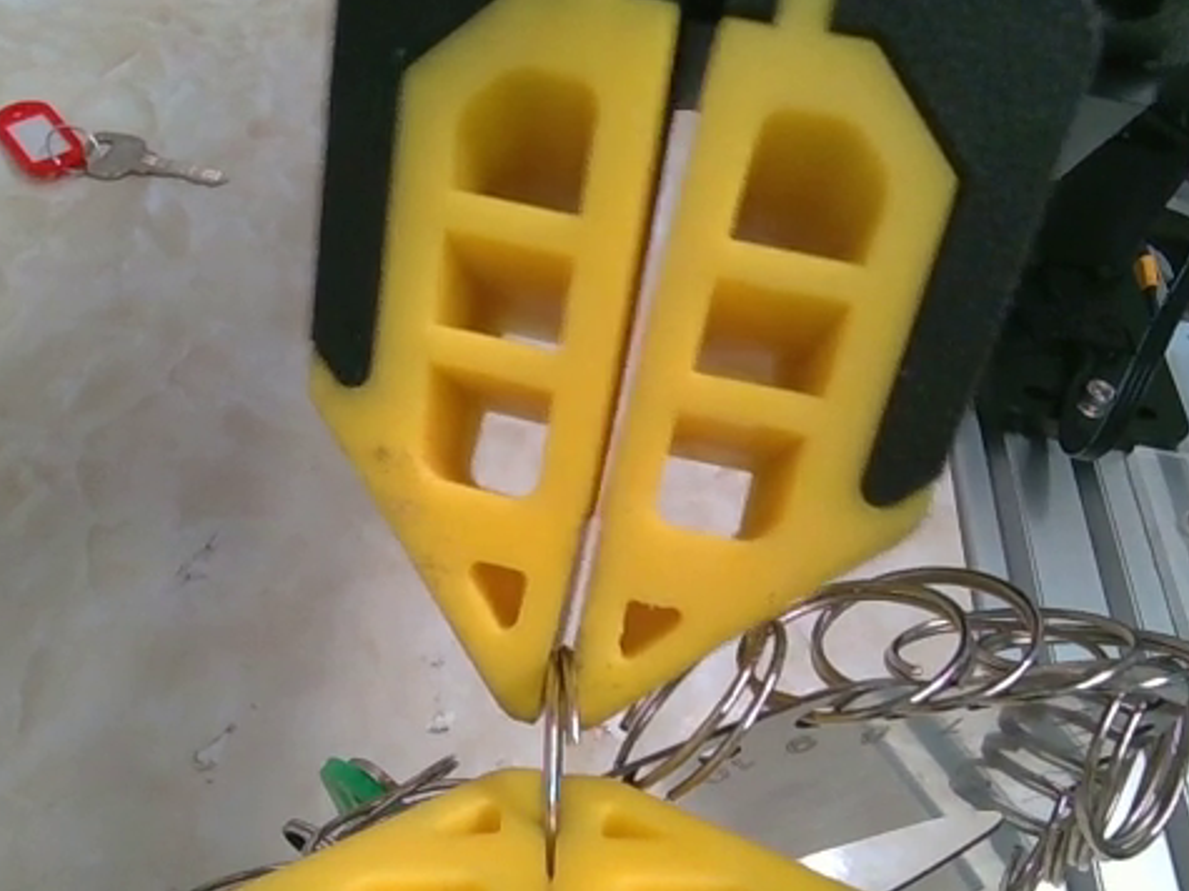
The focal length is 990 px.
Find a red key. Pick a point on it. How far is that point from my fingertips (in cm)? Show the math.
Where the fingertips would meet: pixel (552, 828), depth ≈ 9.4 cm
Red key: pixel (28, 128), depth ≈ 35.5 cm
Ahead = object depth − fingertip depth = 35.5 − 9.4 = 26.1 cm
Right of the fingertips ≈ -18.8 cm
Down from the fingertips ≈ -15.8 cm
Total distance = √(ahead² + right² + down²) = √(26.1² + (-18.8)² + (-15.8)²) = 35.8 cm
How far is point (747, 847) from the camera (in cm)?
7.7
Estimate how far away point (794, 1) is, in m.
0.071
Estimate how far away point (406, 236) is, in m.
0.080
